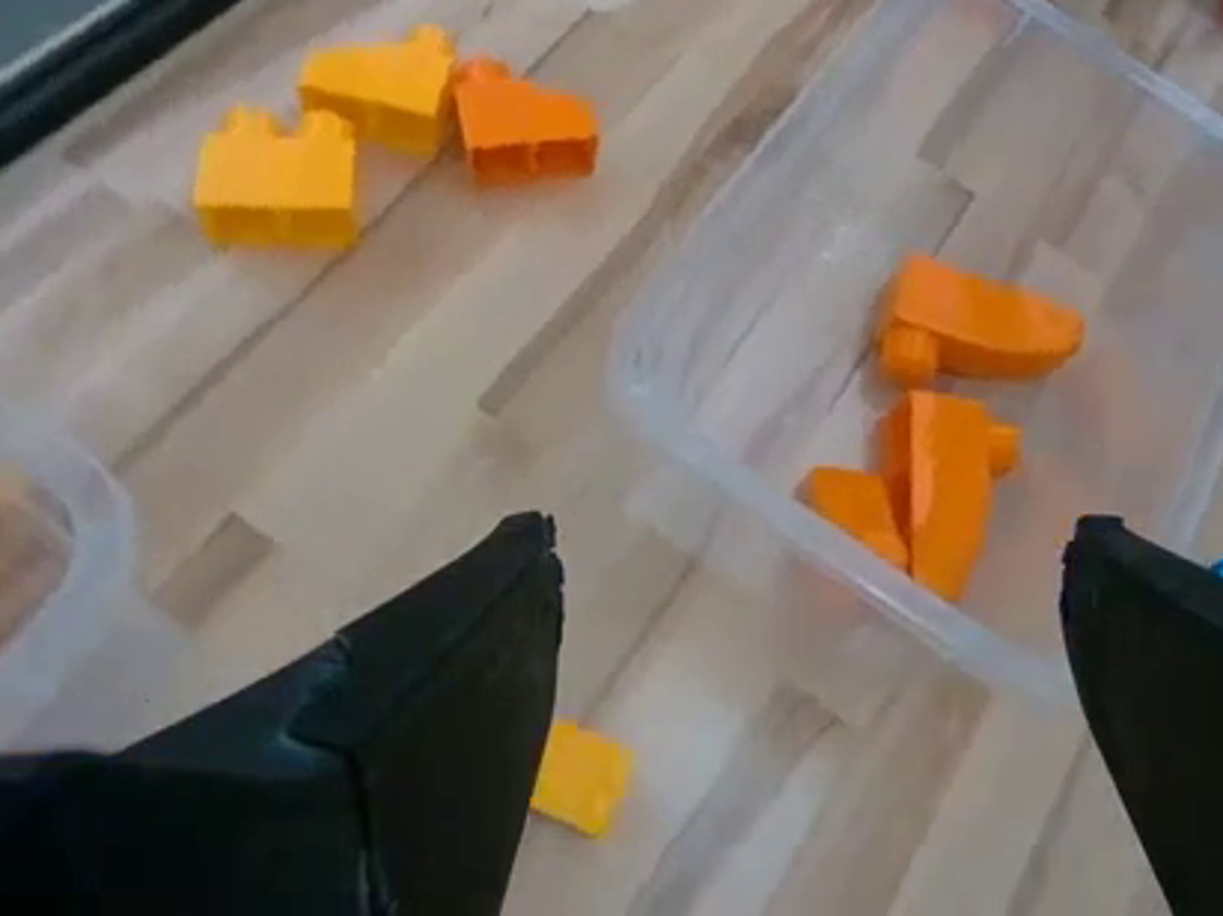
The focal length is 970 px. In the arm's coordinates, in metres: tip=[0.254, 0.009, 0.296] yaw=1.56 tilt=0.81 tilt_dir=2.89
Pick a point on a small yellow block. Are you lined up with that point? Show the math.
Small yellow block: pixel (584, 771)
Going straight down, the gripper lands at: (569, 755)
Gap right in the image ≈ 0.003 m
Gap up in the image ≈ -0.008 m
Image right, in the arm's axes = (cos(yaw), sin(yaw)) = (cos(1.56), sin(1.56)) = (0.011, 1.000)
Image up, in the arm's axes = (-sin(yaw), cos(yaw)) = (-1.000, 0.011)
Move = gap right × image right + gap up × image up = 0.003 × (0.011, 1.000) + (-0.008) × (-1.000, 0.011) = (0.008, 0.003) m
Target = tip + move = (0.254, 0.009) + (0.008, 0.003) = (0.262, 0.012) m
Distance to move = √(0.008² + 0.003²) = 0.009 m
Lined up (within 0.02 m)? 0.009 < 0.02, so yes
